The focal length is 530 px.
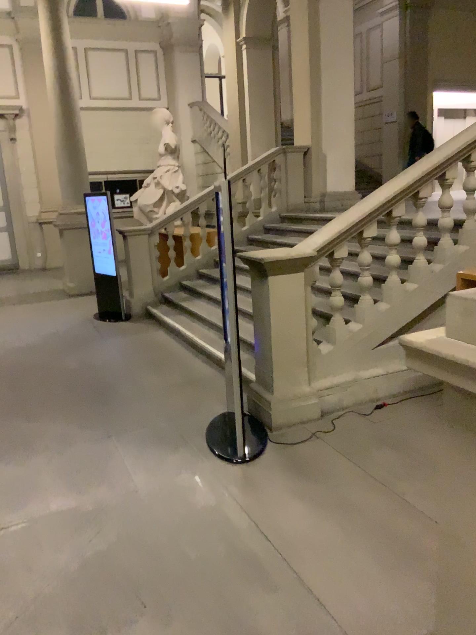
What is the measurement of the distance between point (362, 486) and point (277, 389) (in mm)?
1014

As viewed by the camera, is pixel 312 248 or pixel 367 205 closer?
pixel 312 248

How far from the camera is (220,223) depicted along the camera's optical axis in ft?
12.6

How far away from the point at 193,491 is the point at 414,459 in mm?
1400

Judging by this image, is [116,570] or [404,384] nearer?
[116,570]

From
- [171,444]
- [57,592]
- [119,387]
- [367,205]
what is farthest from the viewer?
[119,387]

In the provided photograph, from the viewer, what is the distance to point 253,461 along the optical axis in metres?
3.47

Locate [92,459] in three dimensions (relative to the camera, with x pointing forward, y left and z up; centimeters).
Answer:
(360, 99, -101)

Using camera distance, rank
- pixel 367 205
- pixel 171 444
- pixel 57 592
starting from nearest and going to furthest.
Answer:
pixel 57 592, pixel 171 444, pixel 367 205

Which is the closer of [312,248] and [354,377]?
[312,248]

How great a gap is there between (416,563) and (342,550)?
34cm

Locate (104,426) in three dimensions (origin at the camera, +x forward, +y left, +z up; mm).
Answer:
(4090, 1029, -899)

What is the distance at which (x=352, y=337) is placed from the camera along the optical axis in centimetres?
425

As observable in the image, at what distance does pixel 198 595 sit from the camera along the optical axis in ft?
7.72

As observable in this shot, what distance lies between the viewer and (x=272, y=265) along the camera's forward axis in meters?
3.79

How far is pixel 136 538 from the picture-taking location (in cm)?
275

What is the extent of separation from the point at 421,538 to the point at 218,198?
249cm

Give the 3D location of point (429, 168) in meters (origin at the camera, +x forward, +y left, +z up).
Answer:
(4.27, -1.55, 1.15)

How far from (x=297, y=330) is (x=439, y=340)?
7.86 ft

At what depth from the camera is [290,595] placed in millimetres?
2322

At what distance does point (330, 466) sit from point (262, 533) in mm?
782

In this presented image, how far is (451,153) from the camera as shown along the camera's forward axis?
435 centimetres

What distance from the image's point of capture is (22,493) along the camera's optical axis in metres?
3.22
